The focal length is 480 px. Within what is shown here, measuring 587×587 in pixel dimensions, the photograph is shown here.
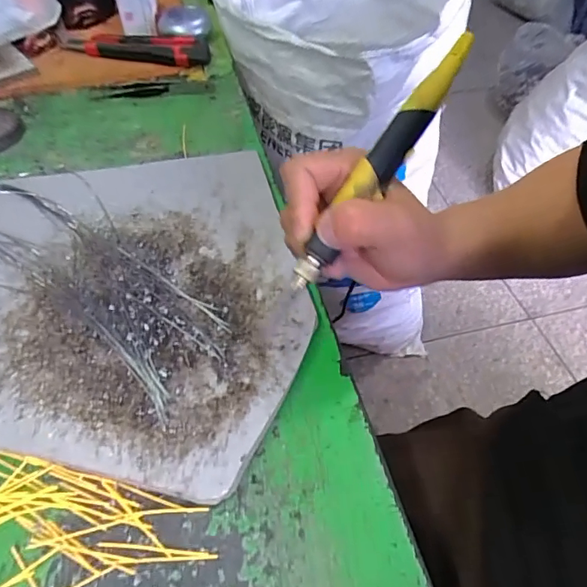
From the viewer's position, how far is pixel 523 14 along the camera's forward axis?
228.8cm

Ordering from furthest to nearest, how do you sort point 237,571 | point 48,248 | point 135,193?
point 135,193 > point 48,248 > point 237,571

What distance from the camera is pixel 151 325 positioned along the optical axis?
11.75 inches

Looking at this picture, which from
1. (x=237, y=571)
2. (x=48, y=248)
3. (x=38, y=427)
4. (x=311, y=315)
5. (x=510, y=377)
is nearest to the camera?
(x=237, y=571)

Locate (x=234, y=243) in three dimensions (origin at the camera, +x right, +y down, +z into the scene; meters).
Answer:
(-0.043, -0.036, 0.348)

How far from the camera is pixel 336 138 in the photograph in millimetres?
539

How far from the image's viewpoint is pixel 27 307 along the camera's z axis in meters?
0.309

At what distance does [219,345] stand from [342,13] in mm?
700

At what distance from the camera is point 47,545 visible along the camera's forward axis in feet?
0.751

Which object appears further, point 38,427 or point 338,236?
point 38,427

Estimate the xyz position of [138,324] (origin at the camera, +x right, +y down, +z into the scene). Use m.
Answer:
(-0.097, 0.019, 0.299)

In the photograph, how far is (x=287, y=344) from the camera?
0.963 feet

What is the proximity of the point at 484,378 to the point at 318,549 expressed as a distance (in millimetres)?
953

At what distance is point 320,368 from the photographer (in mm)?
296

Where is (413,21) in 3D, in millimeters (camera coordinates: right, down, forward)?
(191, -433, 763)

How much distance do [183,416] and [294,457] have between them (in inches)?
2.54

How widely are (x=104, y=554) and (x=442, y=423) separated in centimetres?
30.0

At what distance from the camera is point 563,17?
183.9cm

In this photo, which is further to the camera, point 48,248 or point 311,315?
point 48,248

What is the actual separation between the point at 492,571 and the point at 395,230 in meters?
0.207

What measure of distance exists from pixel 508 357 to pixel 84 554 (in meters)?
1.076

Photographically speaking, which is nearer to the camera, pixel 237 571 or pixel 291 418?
pixel 237 571

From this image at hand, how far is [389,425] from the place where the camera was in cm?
100.5
